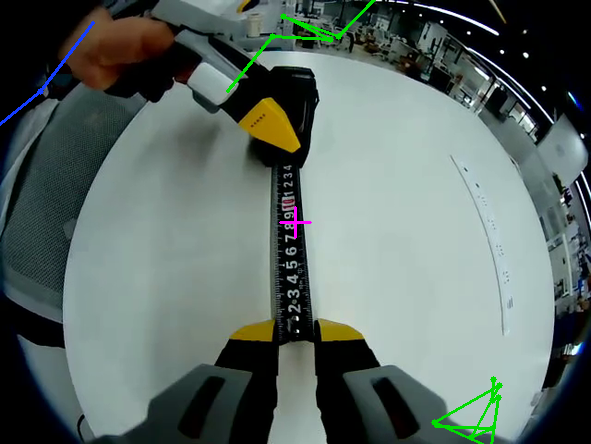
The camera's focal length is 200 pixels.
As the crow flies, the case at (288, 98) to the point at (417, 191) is 0.173 m.
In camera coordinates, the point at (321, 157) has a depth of 0.199 m.
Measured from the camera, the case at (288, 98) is 0.132 m away.
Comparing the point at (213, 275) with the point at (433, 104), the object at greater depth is the point at (433, 104).
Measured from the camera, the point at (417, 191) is 0.197 m away.
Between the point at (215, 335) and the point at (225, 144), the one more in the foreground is the point at (215, 335).
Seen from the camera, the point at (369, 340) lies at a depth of 0.127 m.
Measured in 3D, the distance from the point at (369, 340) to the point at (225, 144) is 0.238 m.
